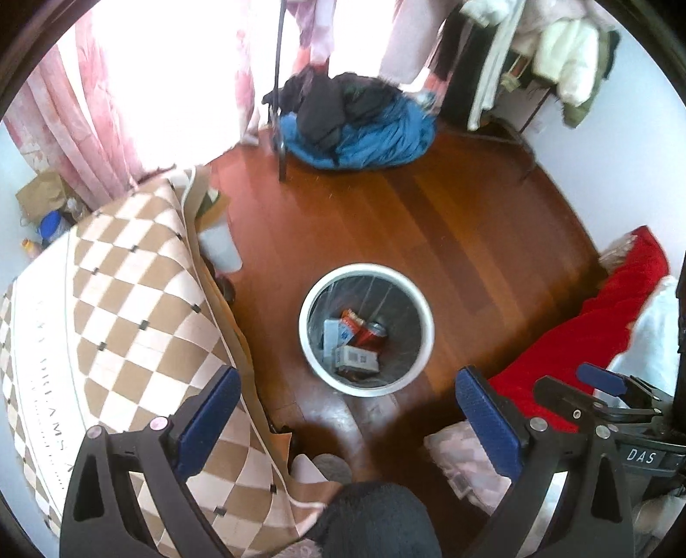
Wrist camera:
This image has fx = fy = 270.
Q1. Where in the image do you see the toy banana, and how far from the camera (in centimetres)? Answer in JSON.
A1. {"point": null, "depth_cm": null}

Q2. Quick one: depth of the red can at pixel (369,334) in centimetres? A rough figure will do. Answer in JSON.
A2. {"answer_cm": 62}

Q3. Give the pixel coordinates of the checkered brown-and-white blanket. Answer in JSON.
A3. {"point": [128, 308]}

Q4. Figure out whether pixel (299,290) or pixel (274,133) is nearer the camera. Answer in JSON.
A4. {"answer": "pixel (299,290)"}

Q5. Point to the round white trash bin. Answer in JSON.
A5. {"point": [312, 360]}

